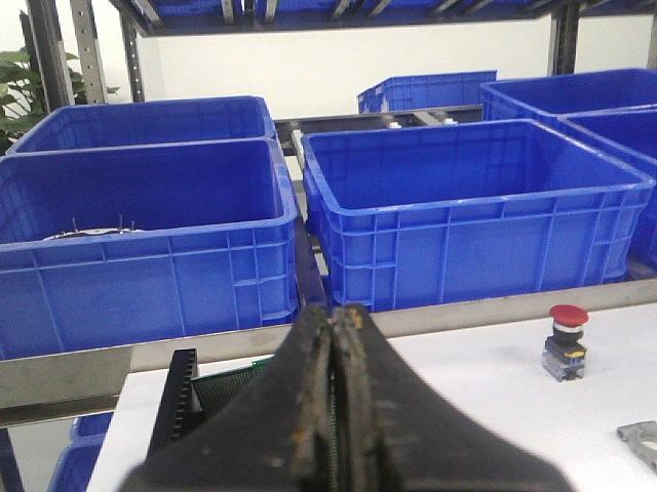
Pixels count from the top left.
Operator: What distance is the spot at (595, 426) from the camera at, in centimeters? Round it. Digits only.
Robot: 49
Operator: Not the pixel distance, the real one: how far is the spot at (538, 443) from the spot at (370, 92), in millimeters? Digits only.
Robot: 1942
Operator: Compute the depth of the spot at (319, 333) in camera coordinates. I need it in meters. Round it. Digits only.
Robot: 0.11
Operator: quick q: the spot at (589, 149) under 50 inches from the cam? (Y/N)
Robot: Y.
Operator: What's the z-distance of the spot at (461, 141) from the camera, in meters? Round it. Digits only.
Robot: 0.91
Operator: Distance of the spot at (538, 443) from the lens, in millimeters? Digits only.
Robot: 475
